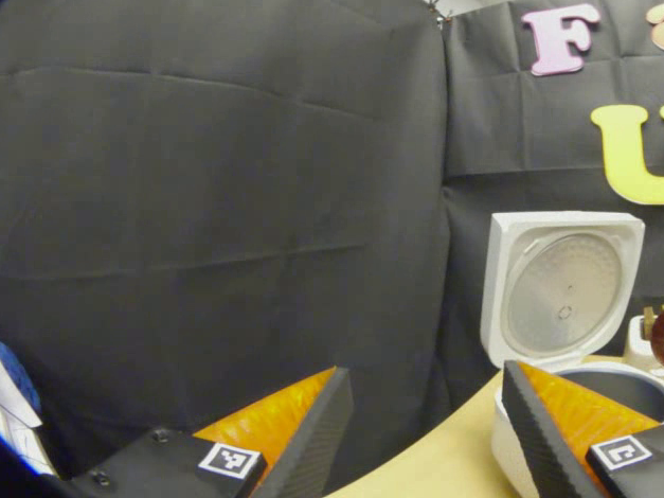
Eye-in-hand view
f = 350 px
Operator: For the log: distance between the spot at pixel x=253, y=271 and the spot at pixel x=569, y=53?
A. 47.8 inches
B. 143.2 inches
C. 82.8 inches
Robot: A. 47.8 inches
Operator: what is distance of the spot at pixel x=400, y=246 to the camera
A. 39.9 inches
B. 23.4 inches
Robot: A. 39.9 inches
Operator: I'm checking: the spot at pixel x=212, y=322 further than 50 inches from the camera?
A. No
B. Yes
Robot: A. No
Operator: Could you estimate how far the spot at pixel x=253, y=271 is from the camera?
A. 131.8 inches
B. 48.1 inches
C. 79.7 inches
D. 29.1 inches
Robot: D. 29.1 inches
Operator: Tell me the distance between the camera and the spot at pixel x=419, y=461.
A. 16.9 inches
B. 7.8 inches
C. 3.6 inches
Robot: A. 16.9 inches
